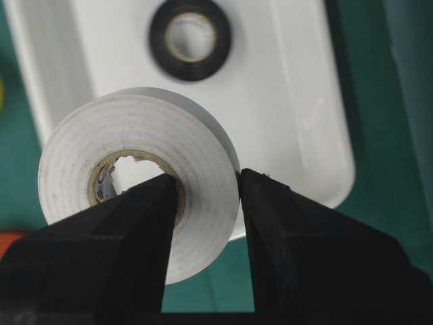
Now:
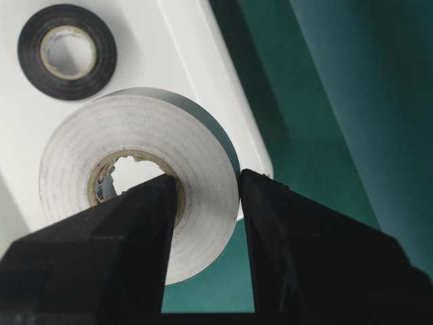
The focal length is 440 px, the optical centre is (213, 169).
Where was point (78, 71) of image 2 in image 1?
[192, 55]
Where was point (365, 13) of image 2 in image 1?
out of view
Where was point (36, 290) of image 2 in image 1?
on the gripper
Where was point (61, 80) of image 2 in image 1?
[179, 61]
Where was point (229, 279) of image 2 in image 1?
hidden
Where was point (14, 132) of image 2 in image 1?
hidden
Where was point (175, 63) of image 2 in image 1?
[276, 63]
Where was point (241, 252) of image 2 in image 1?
hidden
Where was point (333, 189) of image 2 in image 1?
[397, 203]
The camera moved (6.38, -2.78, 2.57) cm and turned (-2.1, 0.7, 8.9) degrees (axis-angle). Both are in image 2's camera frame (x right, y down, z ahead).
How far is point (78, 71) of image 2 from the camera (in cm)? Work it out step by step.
Same point in image 1: (192, 55)
Lens distortion: small
Without the rotation = (192, 55) rotated by (2.1, -0.7, -8.9) degrees = (168, 43)
Disparity in x = 168 - 78 = 90 px
Pixels from centre = 168 - 213 = -45 px
Depth = (focal length * move right - pixels from centre * move ahead) / disparity = (440 * 6.38 - (-45) * 2.57) / 90 = (2807.2 - (-115.65)) / 90 = 2922.85 / 90 = 32.5 cm
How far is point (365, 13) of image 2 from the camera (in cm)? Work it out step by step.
Same point in image 1: out of view, so can't triangulate
Estimated depth: about 37.7 cm
